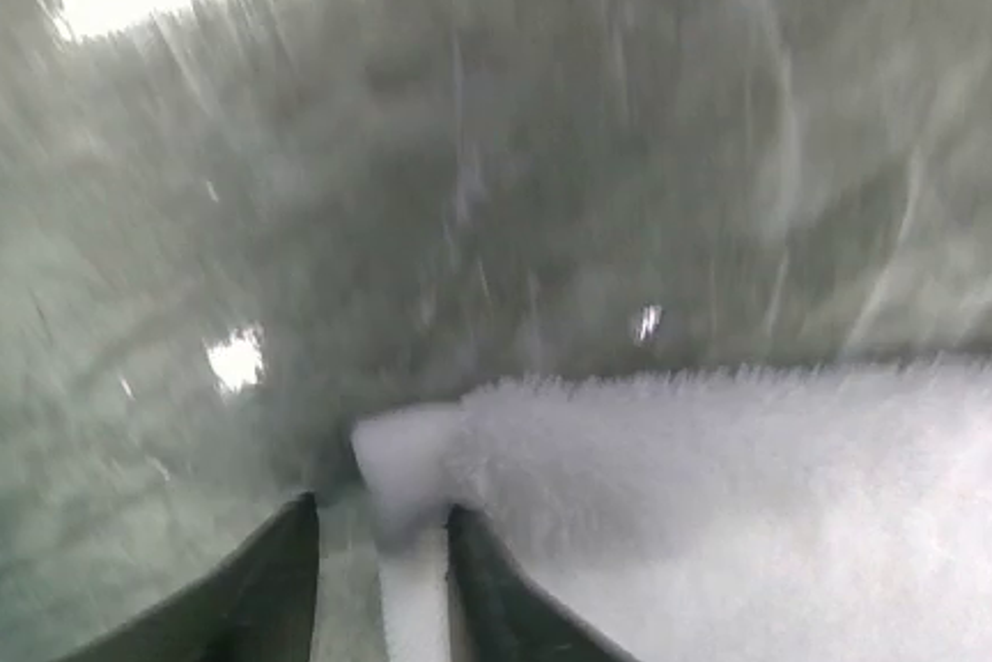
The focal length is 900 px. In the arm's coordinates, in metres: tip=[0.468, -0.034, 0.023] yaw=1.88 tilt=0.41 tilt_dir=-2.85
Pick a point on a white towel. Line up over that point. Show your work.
White towel: pixel (933, 527)
Going straight down, the gripper lands at: (382, 506)
Offset right in the picture ≈ 0.089 m
Offset up in the picture ≈ 0.003 m
Picture right, in the arm's axes = (cos(yaw), sin(yaw)) = (cos(1.88), sin(1.88)) = (-0.304, 0.953)
Picture up, in the arm's axes = (-sin(yaw), cos(yaw)) = (-0.953, -0.304)
Move = offset right × picture right + offset up × picture up = 0.089 × (-0.304, 0.953) + 0.003 × (-0.953, -0.304) = (-0.030, 0.084) m
Goal = tip + move = (0.468, -0.034) + (-0.030, 0.084) = (0.438, 0.050) m
Length of the move = √((-0.030)² + 0.084²) = 0.089 m
Lined up before the move (within 0.02 m)? 0.089 ≥ 0.02, so no
